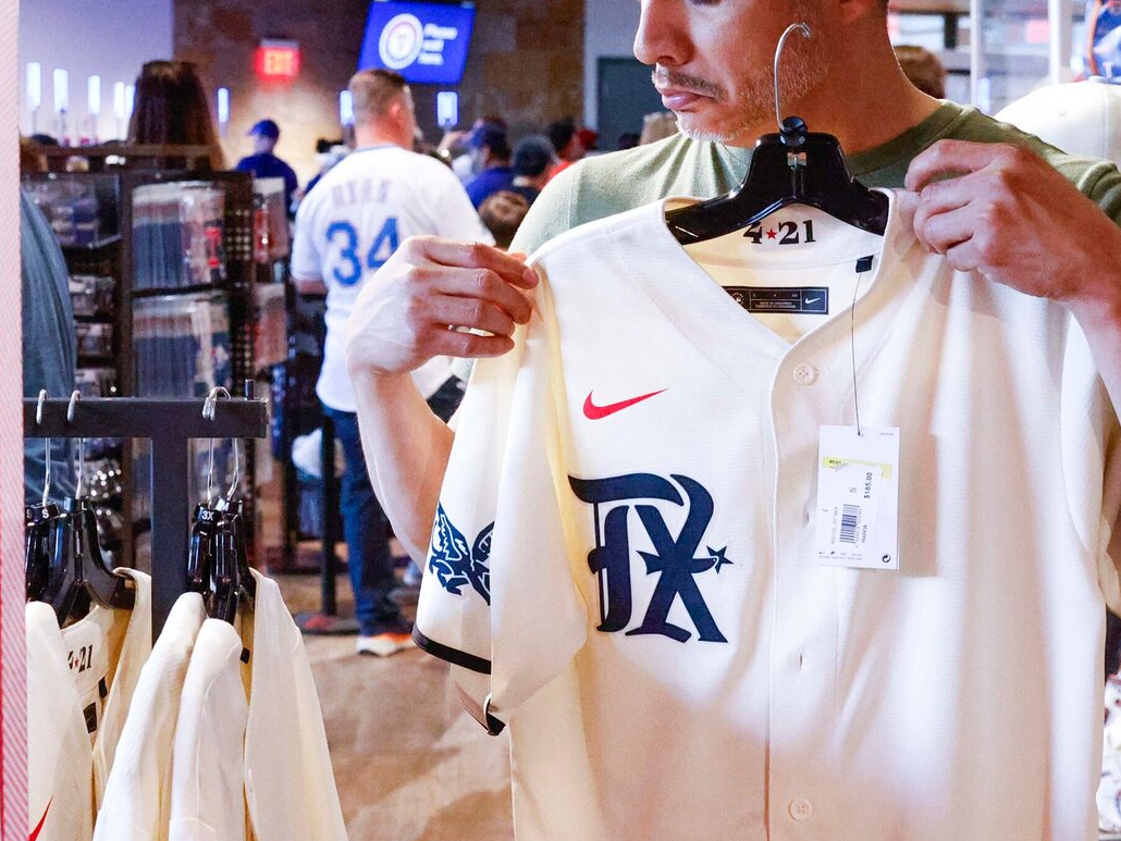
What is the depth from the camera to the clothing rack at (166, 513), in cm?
195.6
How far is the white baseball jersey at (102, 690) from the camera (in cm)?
180.2
